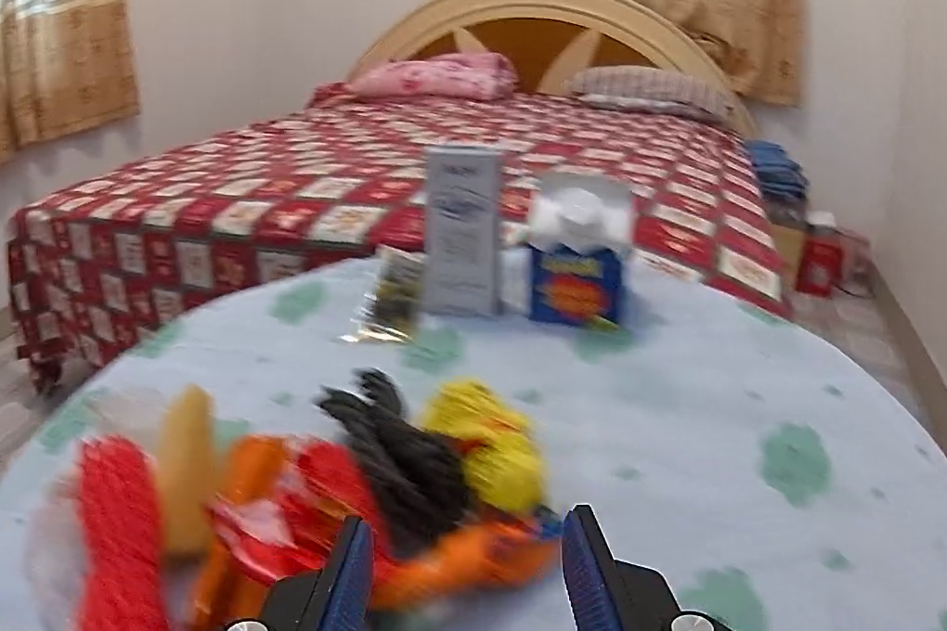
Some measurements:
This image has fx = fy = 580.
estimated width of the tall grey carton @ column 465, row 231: 6 cm.
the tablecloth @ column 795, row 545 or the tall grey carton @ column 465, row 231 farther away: The tall grey carton.
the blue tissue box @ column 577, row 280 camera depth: 41 cm.
